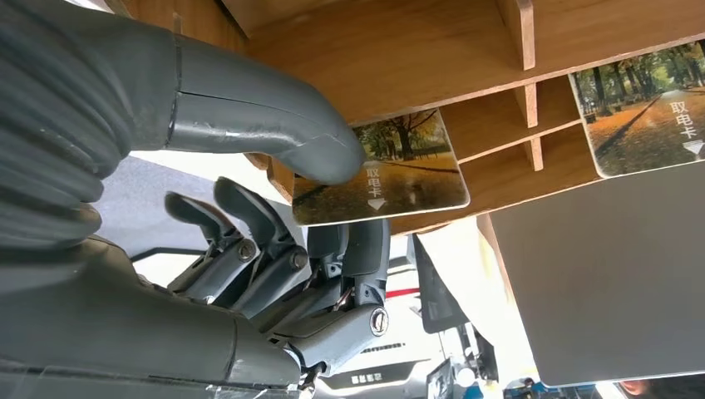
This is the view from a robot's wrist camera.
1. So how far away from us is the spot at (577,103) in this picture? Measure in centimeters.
approximately 9.8 cm
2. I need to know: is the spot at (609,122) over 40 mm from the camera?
yep
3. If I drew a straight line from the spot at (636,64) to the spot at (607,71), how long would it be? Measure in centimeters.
approximately 0.7 cm
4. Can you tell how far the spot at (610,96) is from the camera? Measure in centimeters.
approximately 9.6 cm
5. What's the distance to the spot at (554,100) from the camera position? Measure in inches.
approximately 4.0 in
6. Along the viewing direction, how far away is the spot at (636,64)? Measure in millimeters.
approximately 96 mm
